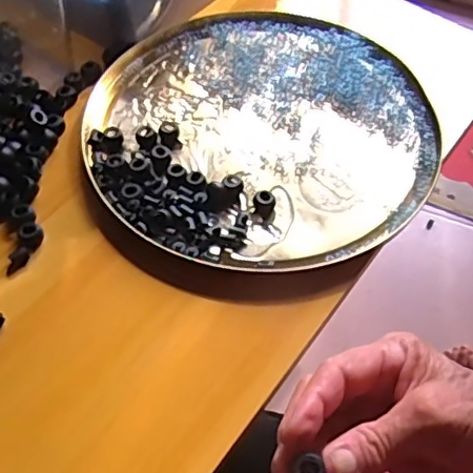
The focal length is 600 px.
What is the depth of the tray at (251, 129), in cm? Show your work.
Endpoints: (79, 138), (441, 136)
True span ≈ 31.2 cm
Span in the image = sqrt((441 - 79)^2 + (138 - 136)^2) = 362 px
Depth = focal length * true span / span in the image = 600 * 31.2 / 362 = 51.7 cm
